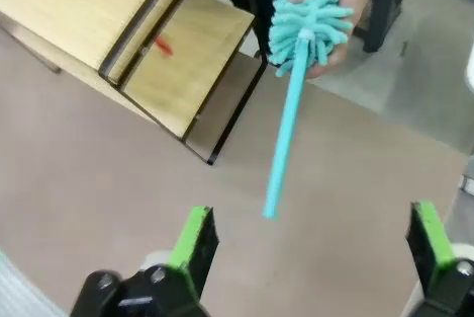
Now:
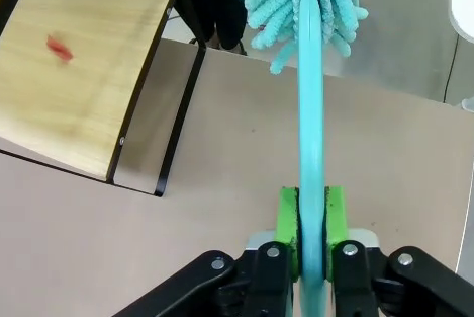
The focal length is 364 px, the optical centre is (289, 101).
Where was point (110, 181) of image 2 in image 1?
[184, 141]
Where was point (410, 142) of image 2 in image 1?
[406, 166]
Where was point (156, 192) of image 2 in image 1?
[208, 161]
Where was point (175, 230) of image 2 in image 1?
[215, 191]
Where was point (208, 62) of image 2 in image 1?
[266, 75]
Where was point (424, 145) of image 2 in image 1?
[417, 171]
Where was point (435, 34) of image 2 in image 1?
out of view
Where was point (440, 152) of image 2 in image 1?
[428, 179]
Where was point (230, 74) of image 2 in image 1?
[281, 87]
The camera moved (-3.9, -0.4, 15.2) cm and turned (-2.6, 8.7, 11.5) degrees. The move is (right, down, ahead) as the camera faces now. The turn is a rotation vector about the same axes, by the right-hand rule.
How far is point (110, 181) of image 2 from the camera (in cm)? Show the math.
In image 1: (184, 141)
Lens distortion: too large to triangulate
Estimated depth ≈ 27.8 cm
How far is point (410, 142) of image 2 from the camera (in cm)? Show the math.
In image 1: (406, 166)
Lens distortion: too large to triangulate
Estimated depth ≈ 46.2 cm
